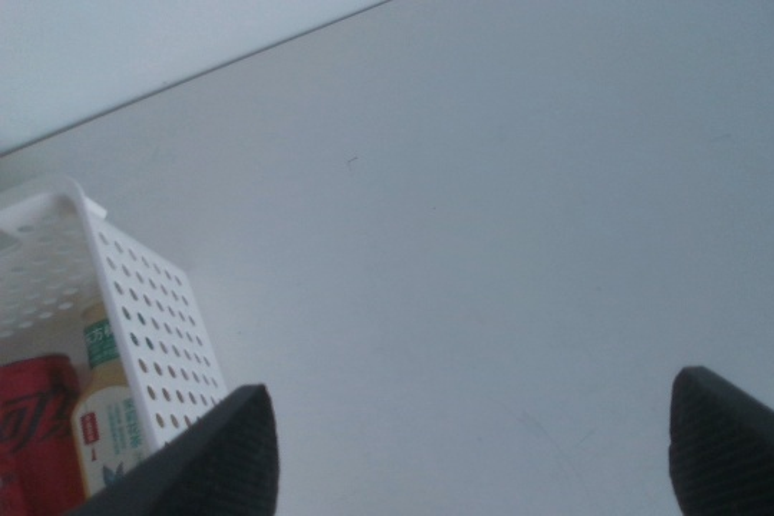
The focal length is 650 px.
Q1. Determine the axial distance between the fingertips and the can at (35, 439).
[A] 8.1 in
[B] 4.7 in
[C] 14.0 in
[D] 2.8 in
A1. A

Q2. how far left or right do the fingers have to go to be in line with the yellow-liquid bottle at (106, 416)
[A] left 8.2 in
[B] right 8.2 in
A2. A

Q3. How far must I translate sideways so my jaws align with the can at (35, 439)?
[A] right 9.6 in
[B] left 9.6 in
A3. B

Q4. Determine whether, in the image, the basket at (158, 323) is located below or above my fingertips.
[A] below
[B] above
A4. B

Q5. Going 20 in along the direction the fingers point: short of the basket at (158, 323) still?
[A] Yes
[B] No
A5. B

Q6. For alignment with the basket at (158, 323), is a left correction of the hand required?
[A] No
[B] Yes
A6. B

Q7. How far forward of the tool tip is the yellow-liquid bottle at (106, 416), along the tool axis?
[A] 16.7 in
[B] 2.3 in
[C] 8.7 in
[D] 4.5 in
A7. C

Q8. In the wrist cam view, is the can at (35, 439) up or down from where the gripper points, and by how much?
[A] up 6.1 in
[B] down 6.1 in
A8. B

